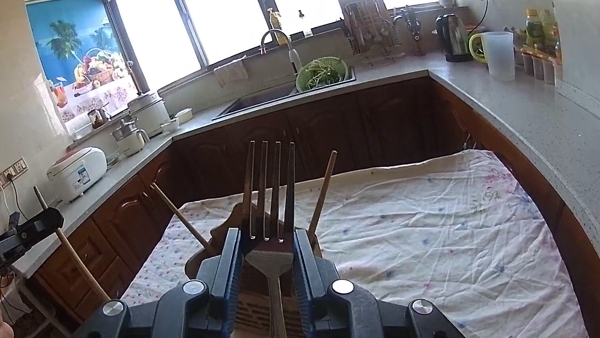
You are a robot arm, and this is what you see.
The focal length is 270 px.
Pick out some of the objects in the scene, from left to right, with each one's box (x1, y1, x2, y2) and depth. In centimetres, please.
white rice cooker: [47, 147, 107, 202]; 111.6 cm
white rice cooker: [128, 92, 169, 137]; 172.9 cm
kitchen sink: [213, 68, 356, 119]; 166.1 cm
yellow bottle: [267, 8, 287, 45]; 155.8 cm
green colander: [296, 56, 350, 92]; 139.1 cm
black electric kettle: [436, 14, 472, 62]; 89.1 cm

